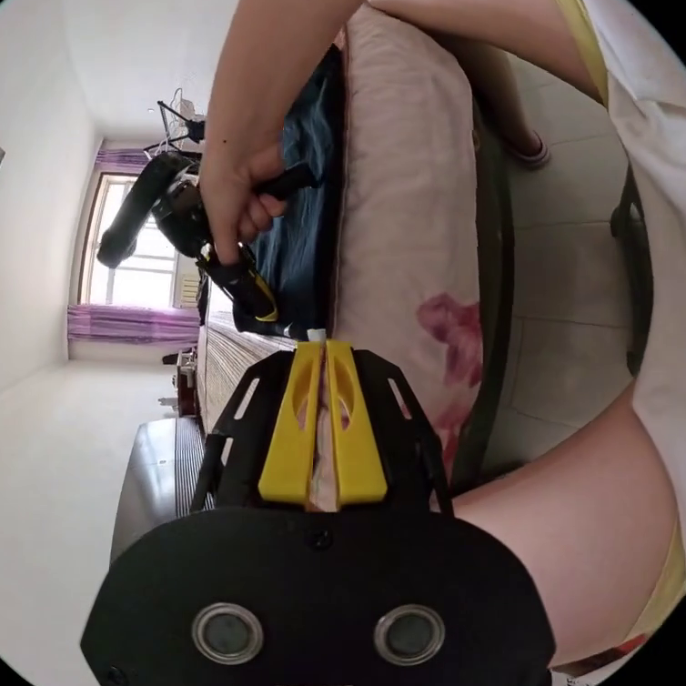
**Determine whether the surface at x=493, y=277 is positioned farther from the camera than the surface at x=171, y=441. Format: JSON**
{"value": false}

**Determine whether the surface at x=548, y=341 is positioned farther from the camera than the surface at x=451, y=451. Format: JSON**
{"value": true}

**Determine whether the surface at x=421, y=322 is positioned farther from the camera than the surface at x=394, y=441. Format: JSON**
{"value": true}

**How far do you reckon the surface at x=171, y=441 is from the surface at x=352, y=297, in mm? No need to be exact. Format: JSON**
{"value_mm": 2328}

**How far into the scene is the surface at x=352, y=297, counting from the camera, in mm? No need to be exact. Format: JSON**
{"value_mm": 263}

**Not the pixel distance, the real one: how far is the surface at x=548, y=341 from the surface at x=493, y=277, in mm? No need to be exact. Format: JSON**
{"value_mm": 482}

